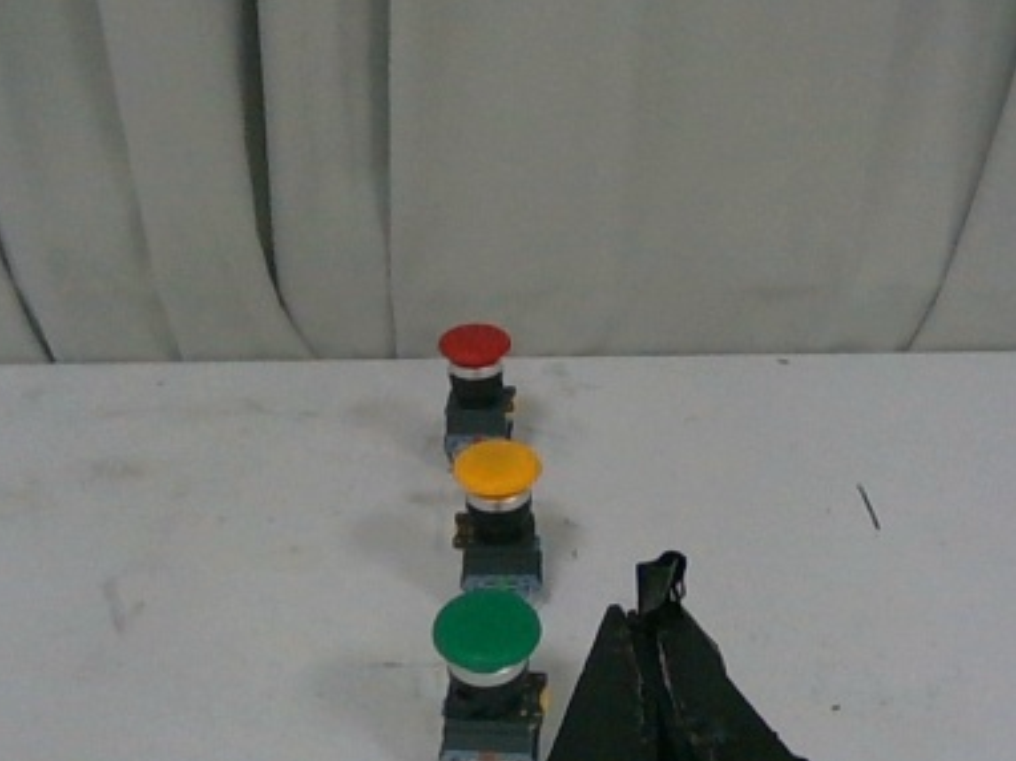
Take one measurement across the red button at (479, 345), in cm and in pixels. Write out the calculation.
True span ~ 3.6 cm
Endpoints: (440, 345), (509, 345)
Span in the image = 509 - 440 = 69 px
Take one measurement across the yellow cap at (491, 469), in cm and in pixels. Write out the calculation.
True span ~ 3.7 cm
Endpoints: (453, 469), (541, 469)
Span in the image = 541 - 453 = 88 px
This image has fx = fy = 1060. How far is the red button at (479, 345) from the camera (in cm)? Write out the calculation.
Depth = focal length * true span / span in the image = 1060 * 3.6 / 69 = 55.3 cm
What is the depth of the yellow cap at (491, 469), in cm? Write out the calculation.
Depth = focal length * true span / span in the image = 1060 * 3.7 / 88 = 44.6 cm
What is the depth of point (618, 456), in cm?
59.0
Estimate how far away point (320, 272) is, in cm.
64.2
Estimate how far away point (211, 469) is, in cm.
58.6
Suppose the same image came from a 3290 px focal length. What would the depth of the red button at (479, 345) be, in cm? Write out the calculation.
Depth = focal length * true span / span in the image = 3290 * 3.6 / 69 = 171.7 cm
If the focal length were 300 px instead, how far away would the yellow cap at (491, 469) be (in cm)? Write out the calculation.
Depth = focal length * true span / span in the image = 300 * 3.7 / 88 = 12.6 cm
